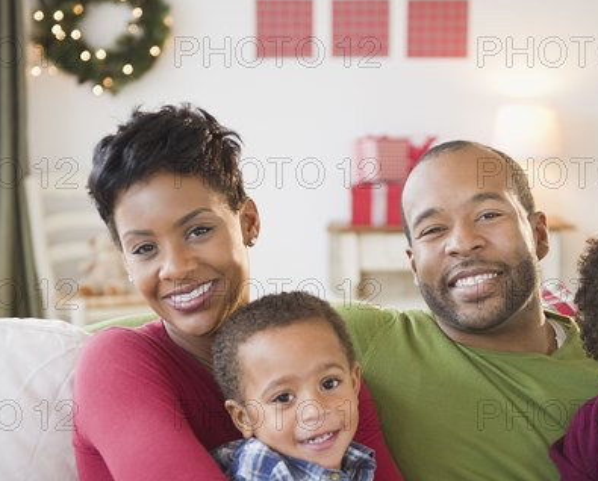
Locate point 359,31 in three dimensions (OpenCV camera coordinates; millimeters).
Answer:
(314, -1082, 5186)

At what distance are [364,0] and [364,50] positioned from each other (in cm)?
25

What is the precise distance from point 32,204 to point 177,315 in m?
3.32

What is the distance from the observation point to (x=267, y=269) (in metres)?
5.28

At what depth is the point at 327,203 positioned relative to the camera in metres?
5.27

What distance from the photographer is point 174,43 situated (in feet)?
17.1

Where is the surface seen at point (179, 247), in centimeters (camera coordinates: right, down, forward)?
(-17, 1, 143)

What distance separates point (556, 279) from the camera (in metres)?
5.03

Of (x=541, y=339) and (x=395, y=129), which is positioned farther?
(x=395, y=129)

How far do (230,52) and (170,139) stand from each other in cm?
391

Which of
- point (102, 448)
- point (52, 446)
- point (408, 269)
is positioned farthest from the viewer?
point (408, 269)

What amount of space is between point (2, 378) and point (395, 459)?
0.62 meters

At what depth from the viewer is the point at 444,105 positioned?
5217 mm

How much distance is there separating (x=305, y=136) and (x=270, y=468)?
13.4ft

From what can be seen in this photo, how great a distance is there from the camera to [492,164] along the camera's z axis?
1.70 m

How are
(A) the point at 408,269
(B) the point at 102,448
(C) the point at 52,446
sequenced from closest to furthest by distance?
(B) the point at 102,448
(C) the point at 52,446
(A) the point at 408,269

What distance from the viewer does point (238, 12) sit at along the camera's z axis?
5209mm

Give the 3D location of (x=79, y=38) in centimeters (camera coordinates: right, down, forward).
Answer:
(-111, -102, 512)

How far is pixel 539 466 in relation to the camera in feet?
4.99

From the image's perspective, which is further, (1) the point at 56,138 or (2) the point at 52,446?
(1) the point at 56,138

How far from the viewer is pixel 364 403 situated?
1.49 metres

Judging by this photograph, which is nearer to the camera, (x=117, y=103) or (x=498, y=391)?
(x=498, y=391)

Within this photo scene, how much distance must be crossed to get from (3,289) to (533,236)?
3.30 metres
